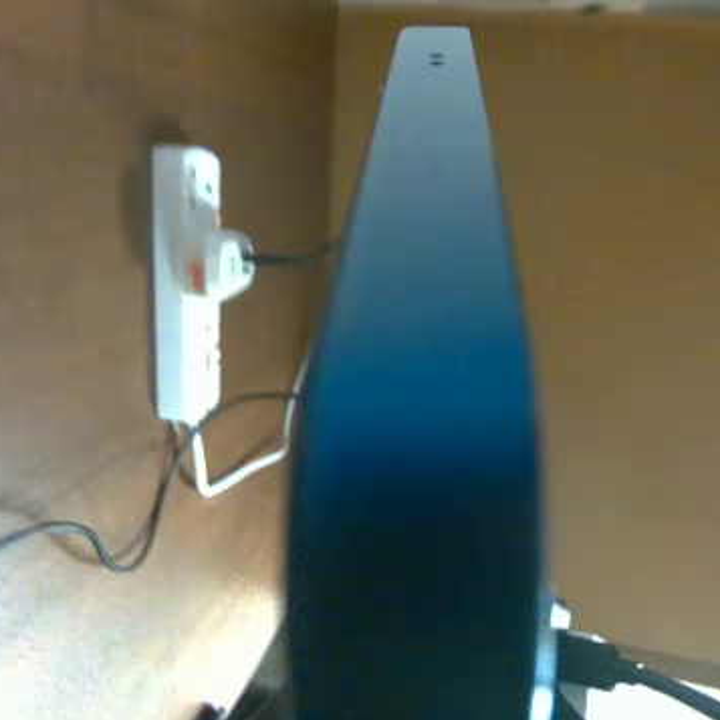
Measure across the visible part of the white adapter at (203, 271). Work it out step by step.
True span ~ 20.5 cm
Edge pixels: (201, 147), (206, 411)
Apparent span = sqrt((206 - 201)**2 + (411 - 147)**2) = 264 px
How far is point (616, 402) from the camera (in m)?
0.823
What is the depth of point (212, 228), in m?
0.496
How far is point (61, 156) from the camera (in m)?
0.373
